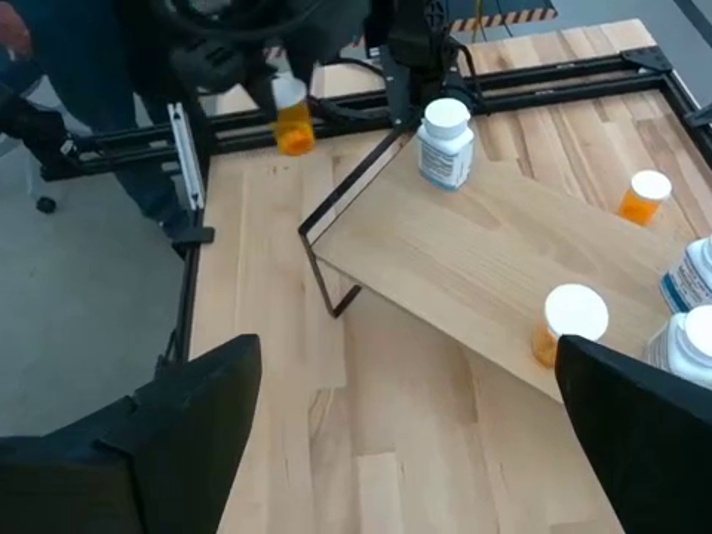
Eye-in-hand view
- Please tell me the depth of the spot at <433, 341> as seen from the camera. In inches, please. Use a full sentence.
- The camera sees the spot at <433, 341> at a depth of 22.4 inches.
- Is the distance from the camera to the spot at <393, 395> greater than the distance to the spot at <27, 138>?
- no
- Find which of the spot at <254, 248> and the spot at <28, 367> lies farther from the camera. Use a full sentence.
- Looking at the spot at <254, 248> and the spot at <28, 367>, the one further back is the spot at <28, 367>.
